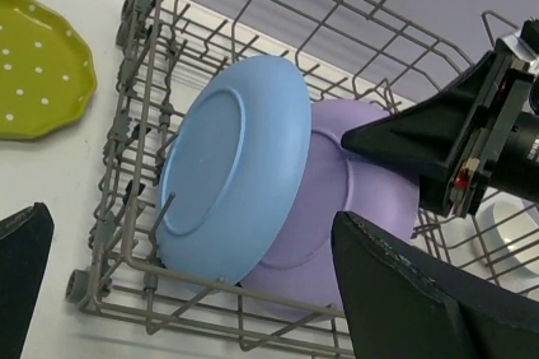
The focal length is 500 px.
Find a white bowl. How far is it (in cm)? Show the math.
Position in the image: (504, 233)
Endpoints: (498, 201), (529, 274)
Size in the image = √((529 − 498)² + (274 − 201)²) = 79 px
Real size ≈ 11.6 cm
Depth = focal length × real size / size in the image = 500 × 11.6 / 79 = 73.4 cm
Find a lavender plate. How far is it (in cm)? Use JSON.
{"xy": [340, 180], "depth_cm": 36.4}
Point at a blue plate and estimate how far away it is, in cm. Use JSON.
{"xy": [238, 157], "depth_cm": 34.0}
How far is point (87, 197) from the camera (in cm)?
48.7
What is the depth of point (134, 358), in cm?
42.6
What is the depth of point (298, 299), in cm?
37.2
